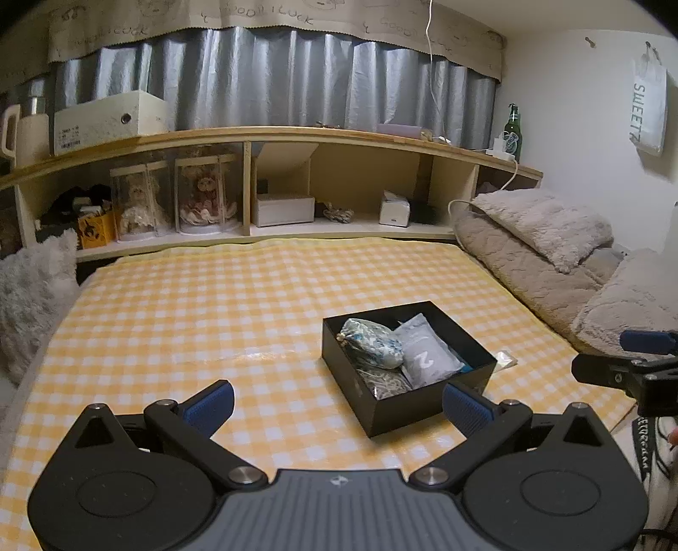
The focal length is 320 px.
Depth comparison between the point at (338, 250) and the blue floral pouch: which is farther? the point at (338, 250)
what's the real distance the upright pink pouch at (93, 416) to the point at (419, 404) upright pink pouch not found
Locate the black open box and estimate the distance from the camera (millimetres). (428, 405), 377 mm
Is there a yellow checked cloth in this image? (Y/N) Y
